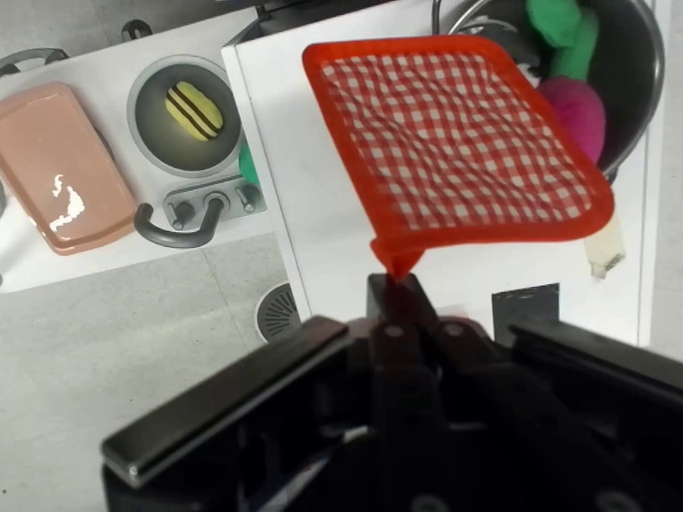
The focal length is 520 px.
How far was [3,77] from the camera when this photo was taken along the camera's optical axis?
649mm

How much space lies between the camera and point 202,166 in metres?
0.718

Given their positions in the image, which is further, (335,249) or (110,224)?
(110,224)

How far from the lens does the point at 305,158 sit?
34.0 cm

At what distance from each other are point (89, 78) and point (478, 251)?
0.553 metres

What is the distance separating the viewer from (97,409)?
146.6 cm

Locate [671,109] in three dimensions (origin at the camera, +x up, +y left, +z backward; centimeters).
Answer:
(31.1, -69.5, -115.5)

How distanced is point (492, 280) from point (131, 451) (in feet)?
1.091

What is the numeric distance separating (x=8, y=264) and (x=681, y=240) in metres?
1.415

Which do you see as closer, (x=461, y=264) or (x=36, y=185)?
(x=461, y=264)

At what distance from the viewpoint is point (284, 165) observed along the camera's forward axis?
1.117 feet

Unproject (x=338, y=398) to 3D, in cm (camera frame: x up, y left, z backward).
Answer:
(-3.4, 0.1, -12.3)

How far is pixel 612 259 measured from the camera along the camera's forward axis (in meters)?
0.380

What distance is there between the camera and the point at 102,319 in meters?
1.330

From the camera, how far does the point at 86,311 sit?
1.313 metres

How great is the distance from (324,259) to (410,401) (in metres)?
0.281

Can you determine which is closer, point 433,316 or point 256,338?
point 433,316
